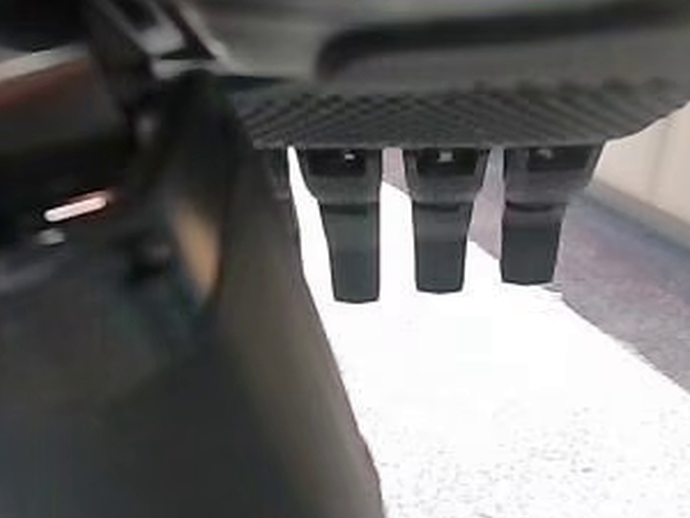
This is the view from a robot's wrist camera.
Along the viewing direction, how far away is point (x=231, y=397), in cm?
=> 7.2 cm.
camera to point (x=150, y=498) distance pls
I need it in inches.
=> 2.8 in.
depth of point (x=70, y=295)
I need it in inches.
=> 2.5 in.
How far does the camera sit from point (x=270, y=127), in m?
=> 0.079 m.
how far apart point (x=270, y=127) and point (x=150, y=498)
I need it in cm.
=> 4.2 cm.
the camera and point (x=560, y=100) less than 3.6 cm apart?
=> No.
